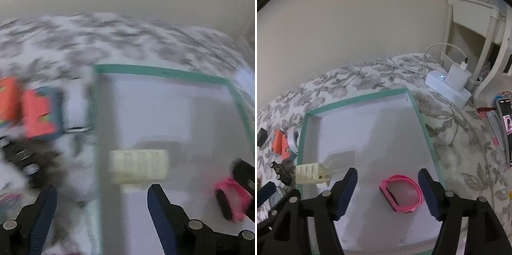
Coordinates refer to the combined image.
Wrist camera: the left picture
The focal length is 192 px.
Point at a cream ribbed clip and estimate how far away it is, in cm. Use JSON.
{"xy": [137, 166], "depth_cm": 16.4}
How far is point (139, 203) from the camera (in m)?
0.196
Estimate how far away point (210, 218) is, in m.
0.190
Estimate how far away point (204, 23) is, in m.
0.394
